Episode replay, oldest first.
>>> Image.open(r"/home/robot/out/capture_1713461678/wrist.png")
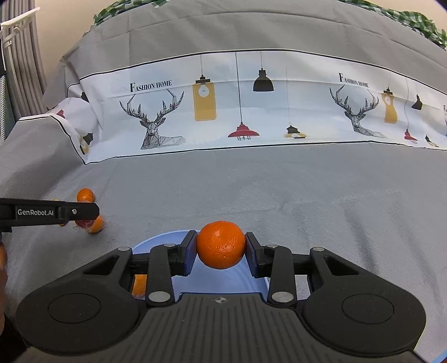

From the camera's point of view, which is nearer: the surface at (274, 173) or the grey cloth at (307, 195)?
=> The grey cloth at (307, 195) is in front.
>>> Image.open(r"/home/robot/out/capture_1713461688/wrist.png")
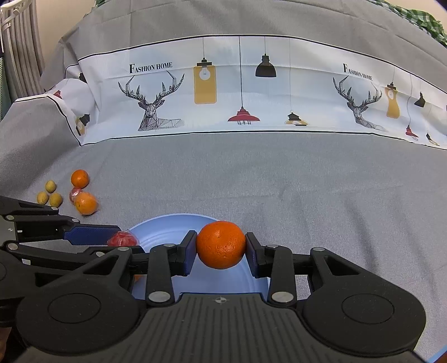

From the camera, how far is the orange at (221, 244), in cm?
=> 12 centimeters, roughly.
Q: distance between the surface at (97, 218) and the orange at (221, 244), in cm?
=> Best guess: 27 centimeters.
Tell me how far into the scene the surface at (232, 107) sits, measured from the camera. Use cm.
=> 54 centimeters, roughly.
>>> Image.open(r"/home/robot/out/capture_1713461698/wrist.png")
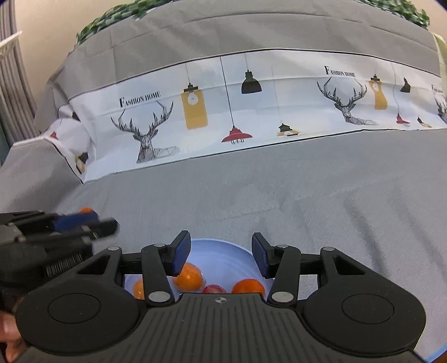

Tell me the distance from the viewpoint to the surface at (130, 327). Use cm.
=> Somewhere near 4 centimeters.
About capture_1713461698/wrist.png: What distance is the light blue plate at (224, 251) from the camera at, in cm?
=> Looks like 27 centimeters.
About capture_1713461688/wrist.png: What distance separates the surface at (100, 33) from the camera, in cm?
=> The depth is 43 centimeters.
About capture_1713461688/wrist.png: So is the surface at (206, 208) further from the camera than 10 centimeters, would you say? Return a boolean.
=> True
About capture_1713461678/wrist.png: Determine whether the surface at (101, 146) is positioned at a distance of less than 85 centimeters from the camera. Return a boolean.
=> True
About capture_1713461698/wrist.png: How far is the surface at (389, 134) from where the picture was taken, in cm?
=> Its depth is about 47 centimeters.
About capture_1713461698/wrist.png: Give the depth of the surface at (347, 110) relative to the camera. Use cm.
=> That's 55 centimeters.
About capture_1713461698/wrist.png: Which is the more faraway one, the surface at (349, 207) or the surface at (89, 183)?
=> The surface at (89, 183) sits farther back.
